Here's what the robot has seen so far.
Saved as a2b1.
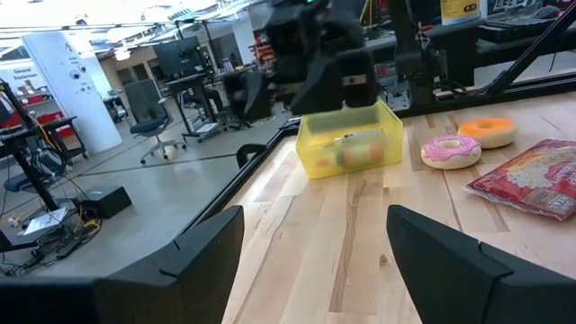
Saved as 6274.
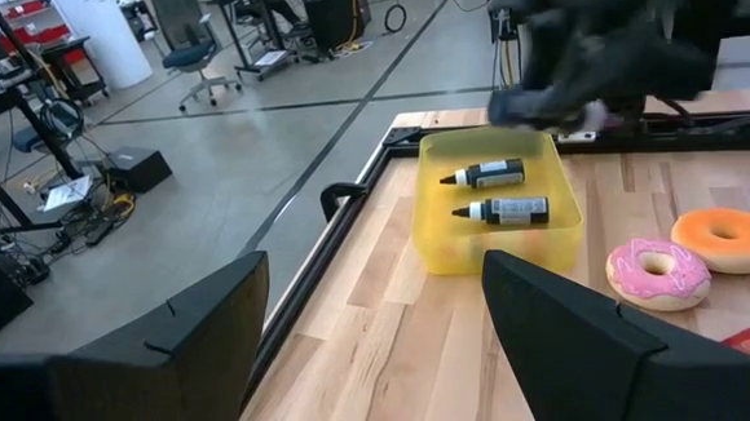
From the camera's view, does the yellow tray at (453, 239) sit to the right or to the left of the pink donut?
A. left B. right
A

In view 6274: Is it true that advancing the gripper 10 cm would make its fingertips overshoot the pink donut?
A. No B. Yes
A

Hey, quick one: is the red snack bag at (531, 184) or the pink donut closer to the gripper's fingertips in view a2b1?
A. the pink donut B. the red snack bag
B

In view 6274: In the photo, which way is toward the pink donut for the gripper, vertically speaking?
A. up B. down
B

